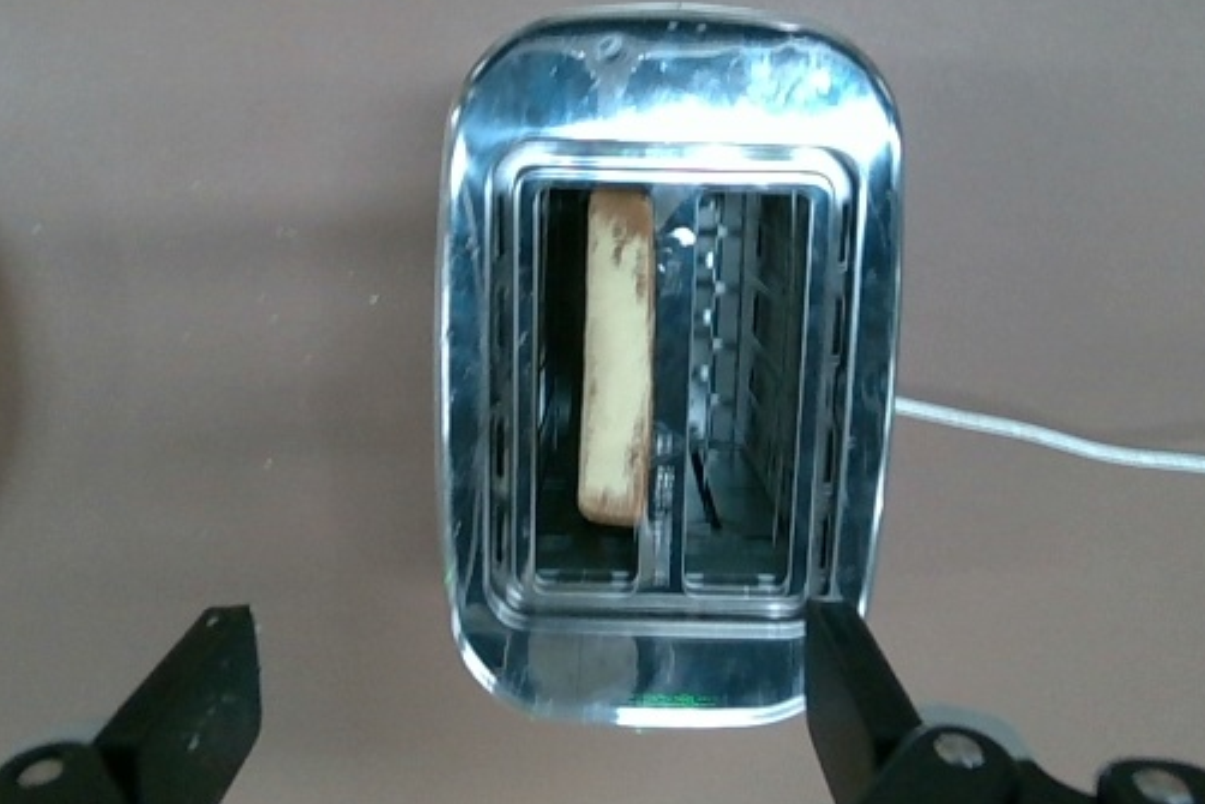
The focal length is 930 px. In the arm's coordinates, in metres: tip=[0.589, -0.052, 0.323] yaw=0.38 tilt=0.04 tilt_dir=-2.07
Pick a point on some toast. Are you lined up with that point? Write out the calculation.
Toast: pixel (615, 354)
Going straight down, the gripper lands at: (571, 393)
Offset right in the image ≈ 0.015 m
Offset up in the image ≈ 0.016 m
Image right, in the arm's axes = (cos(yaw), sin(yaw)) = (cos(0.38), sin(0.38)) = (0.929, 0.371)
Image up, in the arm's axes = (-sin(yaw), cos(yaw)) = (-0.371, 0.929)
Move = offset right * image right + offset up * image up = 0.015 * (0.929, 0.371) + 0.016 * (-0.371, 0.929) = (0.008, 0.020) m
Goal = tip + move = (0.589, -0.052) + (0.008, 0.020) = (0.597, -0.032) m
Distance to move = sqrt(0.008^2 + 0.020^2) = 0.022 m
Lined up (within 0.02 m)? 0.022 >= 0.02, so no
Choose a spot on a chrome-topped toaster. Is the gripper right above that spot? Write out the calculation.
Chrome-topped toaster: pixel (658, 397)
Going straight down, the gripper lands at: (571, 393)
Offset right in the image ≈ 0.030 m
Offset up in the image ≈ -0.001 m
Image right, in the arm's axes = (cos(yaw), sin(yaw)) = (cos(0.38), sin(0.38)) = (0.929, 0.371)
Image up, in the arm's axes = (-sin(yaw), cos(yaw)) = (-0.371, 0.929)
Move = offset right * image right + offset up * image up = 0.030 * (0.929, 0.371) + (-0.001) * (-0.371, 0.929) = (0.028, 0.010) m
Goal = tip + move = (0.589, -0.052) + (0.028, 0.010) = (0.617, -0.042) m
Distance to move = sqrt(0.028^2 + 0.010^2) = 0.030 m
Lined up (within 0.02 m)? 0.030 >= 0.02, so no
